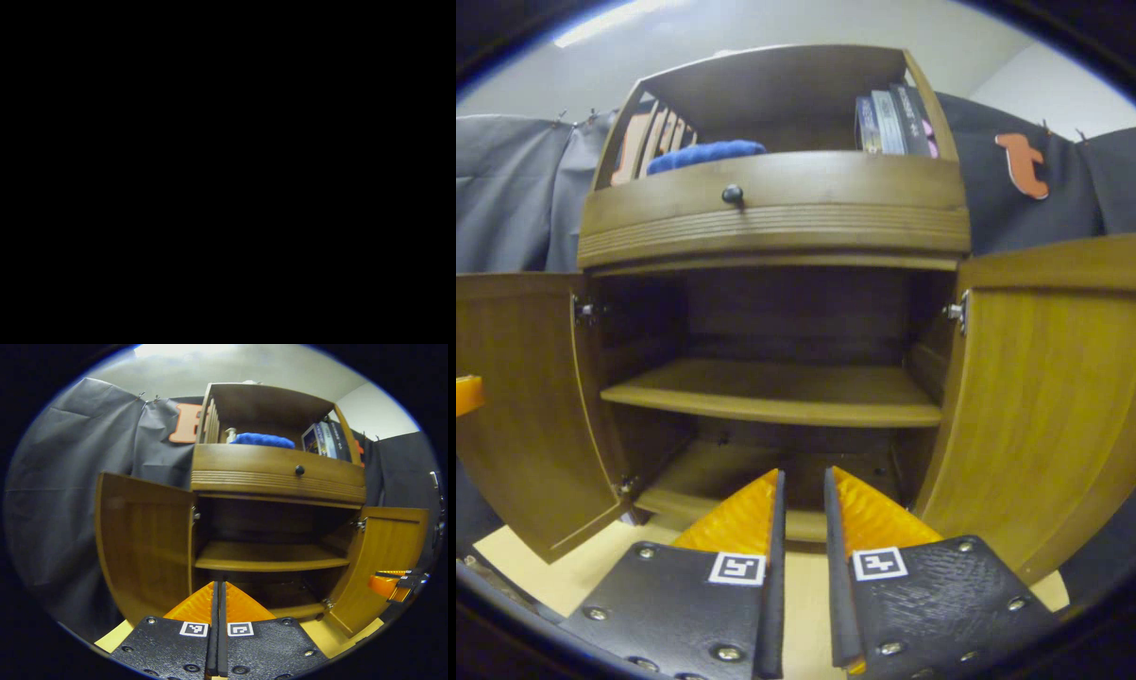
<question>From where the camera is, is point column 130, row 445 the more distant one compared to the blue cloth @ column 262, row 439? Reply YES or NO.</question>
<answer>YES</answer>
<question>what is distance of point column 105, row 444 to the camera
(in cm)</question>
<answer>42.5 centimeters</answer>
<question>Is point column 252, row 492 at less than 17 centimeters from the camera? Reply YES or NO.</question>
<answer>NO</answer>
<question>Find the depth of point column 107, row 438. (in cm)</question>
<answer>42.6 centimeters</answer>
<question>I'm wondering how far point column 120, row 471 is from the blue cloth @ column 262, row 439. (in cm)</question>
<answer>54.3 centimeters</answer>
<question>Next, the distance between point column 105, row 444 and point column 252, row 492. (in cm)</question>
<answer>64.9 centimeters</answer>
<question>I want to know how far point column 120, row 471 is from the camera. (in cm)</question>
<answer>48.5 centimeters</answer>
